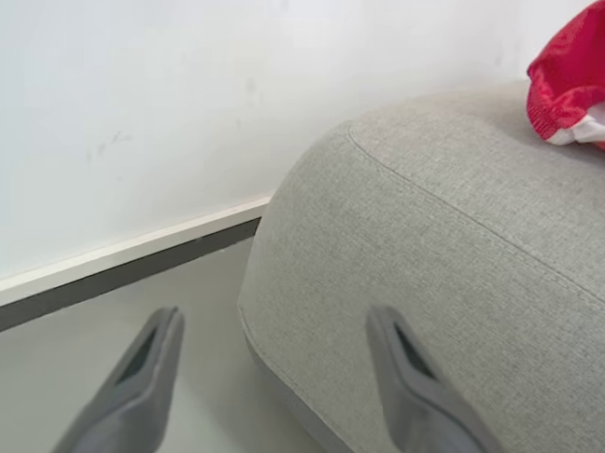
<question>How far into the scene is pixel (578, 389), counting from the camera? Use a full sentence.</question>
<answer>Seen from the camera, pixel (578, 389) lies at a depth of 10 inches.</answer>
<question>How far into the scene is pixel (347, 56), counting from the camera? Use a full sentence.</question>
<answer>Seen from the camera, pixel (347, 56) lies at a depth of 28 inches.</answer>
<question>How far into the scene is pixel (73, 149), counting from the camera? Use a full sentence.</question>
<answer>Seen from the camera, pixel (73, 149) lies at a depth of 18 inches.</answer>
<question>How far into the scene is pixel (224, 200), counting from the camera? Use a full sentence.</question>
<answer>Seen from the camera, pixel (224, 200) lies at a depth of 27 inches.</answer>
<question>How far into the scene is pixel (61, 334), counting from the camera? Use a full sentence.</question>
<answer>Seen from the camera, pixel (61, 334) lies at a depth of 20 inches.</answer>
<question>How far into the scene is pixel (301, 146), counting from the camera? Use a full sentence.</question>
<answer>Seen from the camera, pixel (301, 146) lies at a depth of 30 inches.</answer>
